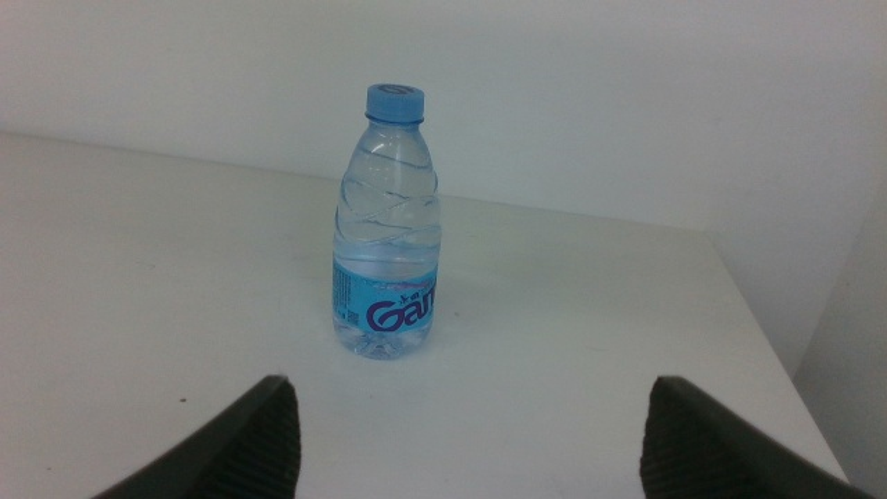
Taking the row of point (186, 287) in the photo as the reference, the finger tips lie below it.
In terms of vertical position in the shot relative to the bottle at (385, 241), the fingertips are further down.
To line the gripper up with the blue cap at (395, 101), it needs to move 1.3 inches to the left.
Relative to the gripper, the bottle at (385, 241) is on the left.
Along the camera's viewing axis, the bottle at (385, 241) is 14.4 inches out.
